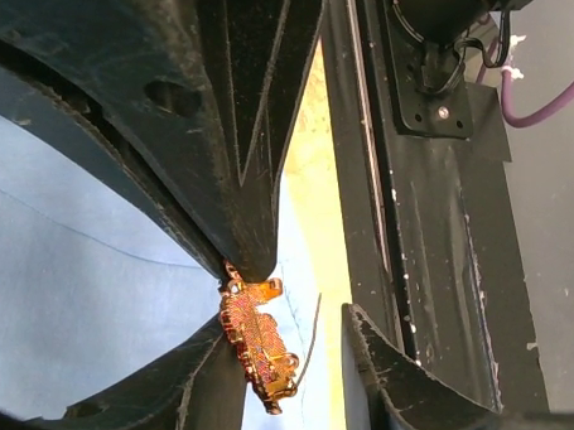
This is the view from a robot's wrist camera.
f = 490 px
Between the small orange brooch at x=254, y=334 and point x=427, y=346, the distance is 21 centimetres.
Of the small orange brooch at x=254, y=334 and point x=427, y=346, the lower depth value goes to the small orange brooch at x=254, y=334.
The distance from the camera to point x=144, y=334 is 24 centimetres.
